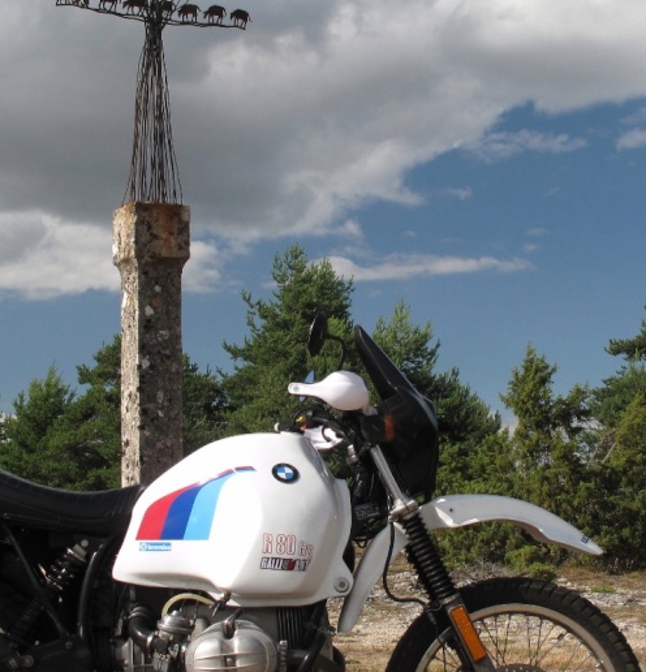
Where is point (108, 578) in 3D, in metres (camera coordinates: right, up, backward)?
(-0.74, -0.84, -3.79)

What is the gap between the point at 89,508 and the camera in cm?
379

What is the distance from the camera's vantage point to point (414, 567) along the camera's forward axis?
381cm

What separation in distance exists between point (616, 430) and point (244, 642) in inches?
679

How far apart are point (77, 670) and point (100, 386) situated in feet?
96.0

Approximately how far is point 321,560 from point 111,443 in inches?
1019

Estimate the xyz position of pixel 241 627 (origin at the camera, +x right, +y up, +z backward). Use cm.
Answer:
(-26, -93, -350)

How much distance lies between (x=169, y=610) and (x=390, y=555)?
0.75 metres

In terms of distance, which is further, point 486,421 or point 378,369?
point 486,421

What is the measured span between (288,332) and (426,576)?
1204 inches

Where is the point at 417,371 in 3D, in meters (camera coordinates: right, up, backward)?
(2.75, -1.05, -32.36)

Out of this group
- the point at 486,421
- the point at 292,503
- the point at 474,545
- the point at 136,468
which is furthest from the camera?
the point at 486,421

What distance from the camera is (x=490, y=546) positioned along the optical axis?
61.1 ft

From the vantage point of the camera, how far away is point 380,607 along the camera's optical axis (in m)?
12.9

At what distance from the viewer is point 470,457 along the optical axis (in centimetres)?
2193

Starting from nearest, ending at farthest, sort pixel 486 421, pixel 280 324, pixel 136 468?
pixel 136 468 < pixel 486 421 < pixel 280 324

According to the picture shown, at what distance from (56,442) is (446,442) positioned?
10.8m

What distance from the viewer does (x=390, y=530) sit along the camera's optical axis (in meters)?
3.68

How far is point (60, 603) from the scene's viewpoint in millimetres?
3835

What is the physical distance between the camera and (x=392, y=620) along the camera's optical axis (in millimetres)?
11546

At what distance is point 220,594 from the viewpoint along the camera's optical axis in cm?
355

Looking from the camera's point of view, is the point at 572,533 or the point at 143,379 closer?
the point at 572,533

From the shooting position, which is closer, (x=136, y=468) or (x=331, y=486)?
(x=331, y=486)
